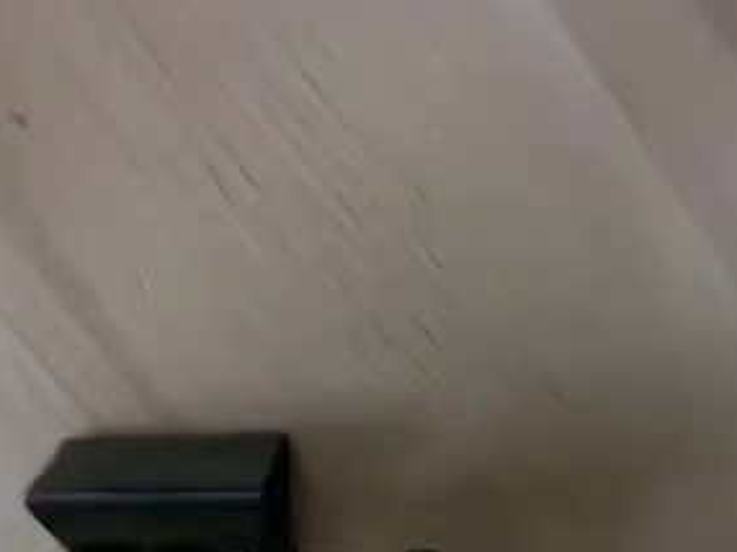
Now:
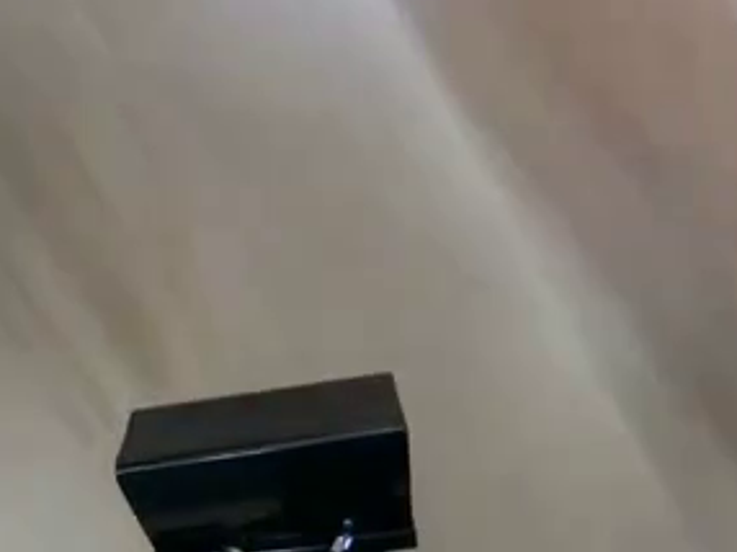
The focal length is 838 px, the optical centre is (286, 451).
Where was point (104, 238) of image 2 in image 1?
out of view
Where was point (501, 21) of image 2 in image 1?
out of view
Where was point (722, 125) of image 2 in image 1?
out of view
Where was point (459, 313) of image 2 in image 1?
out of view
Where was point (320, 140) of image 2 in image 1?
out of view
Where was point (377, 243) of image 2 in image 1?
out of view
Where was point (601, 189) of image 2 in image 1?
out of view
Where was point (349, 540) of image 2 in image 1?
on the gripper
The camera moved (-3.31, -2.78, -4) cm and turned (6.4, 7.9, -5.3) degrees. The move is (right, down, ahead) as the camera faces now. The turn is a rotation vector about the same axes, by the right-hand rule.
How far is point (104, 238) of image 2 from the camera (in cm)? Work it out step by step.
Same point in image 1: out of view, so can't triangulate
Depth ≈ 13.0 cm
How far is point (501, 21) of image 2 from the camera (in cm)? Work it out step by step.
Same point in image 1: out of view, so can't triangulate
Depth ≈ 11.6 cm
